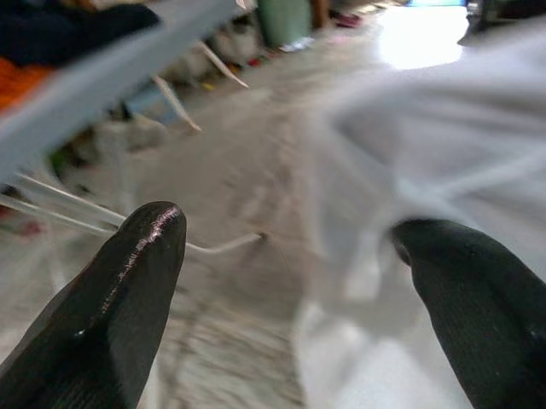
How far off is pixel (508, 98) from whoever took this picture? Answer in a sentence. From the lens, pixel (508, 98) is about 3.7 in away.
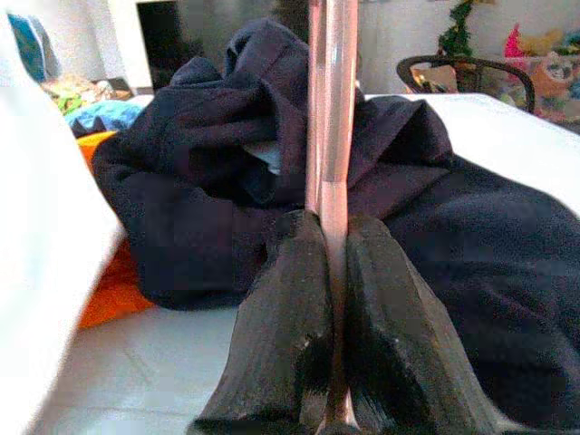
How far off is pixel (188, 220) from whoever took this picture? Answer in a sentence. From the lens, pixel (188, 220) is about 6.7 in away.
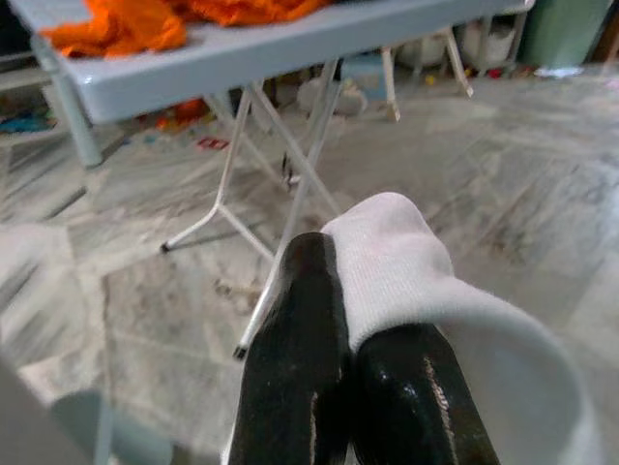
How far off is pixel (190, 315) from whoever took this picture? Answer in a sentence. From the lens, pixel (190, 315) is about 42.2 in away.
